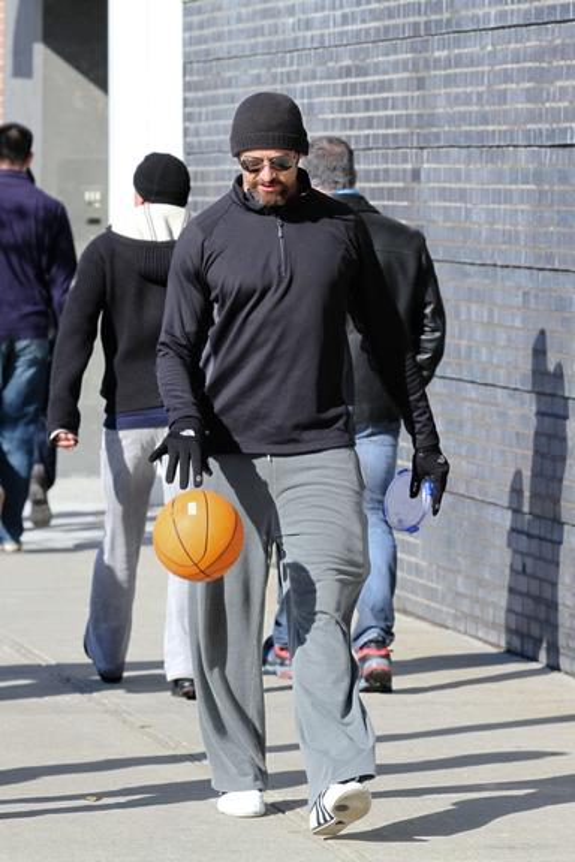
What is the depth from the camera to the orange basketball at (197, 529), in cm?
1280.5
